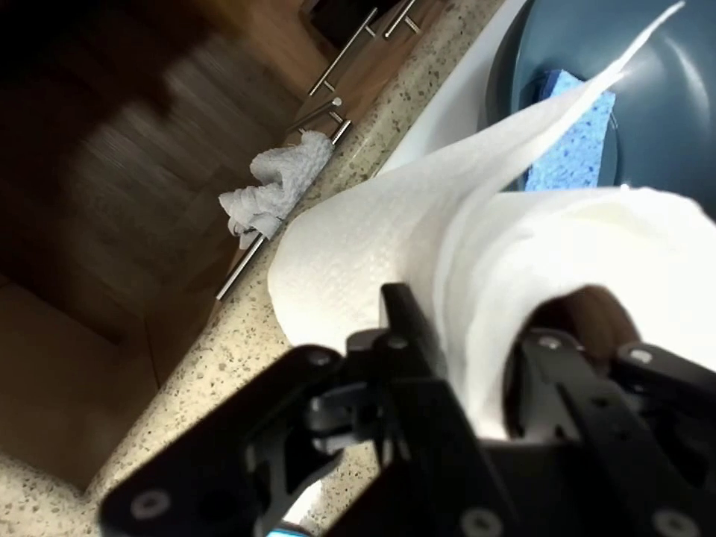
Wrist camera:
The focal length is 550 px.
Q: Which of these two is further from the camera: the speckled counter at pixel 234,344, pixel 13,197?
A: pixel 13,197
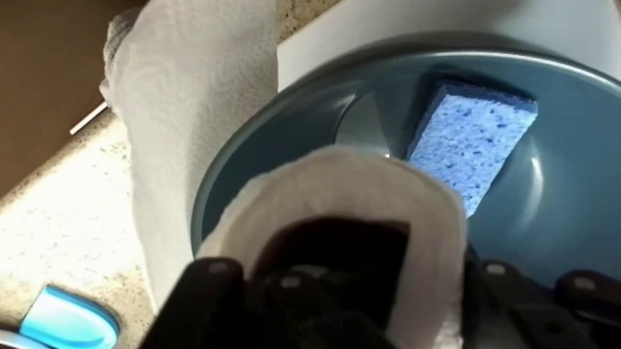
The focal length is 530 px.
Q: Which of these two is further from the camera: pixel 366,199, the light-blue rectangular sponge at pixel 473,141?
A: the light-blue rectangular sponge at pixel 473,141
